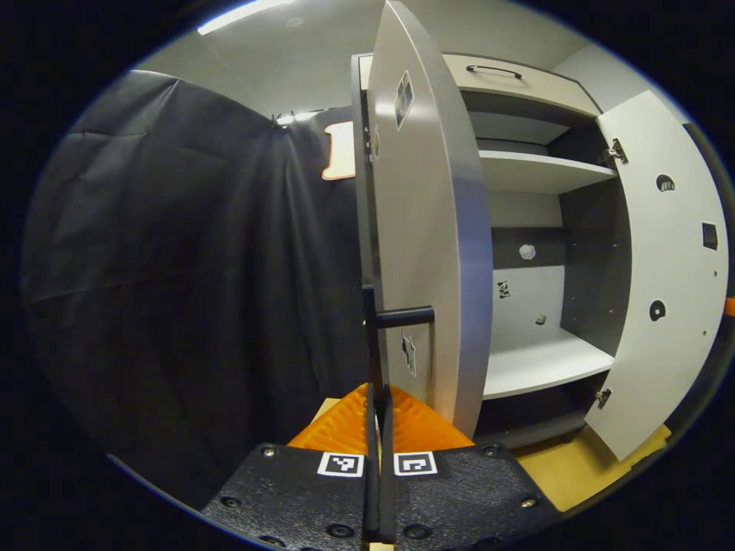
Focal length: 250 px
### How far away does the shelves @ (x=541, y=172) sit from the point where this was shot?
about 13 inches

### Please tell me the depth of the spot at pixel (x=211, y=197) as seen from the camera.
about 22 inches

### What's the distance from my viewpoint to the spot at pixel (x=362, y=158)?
about 12 inches

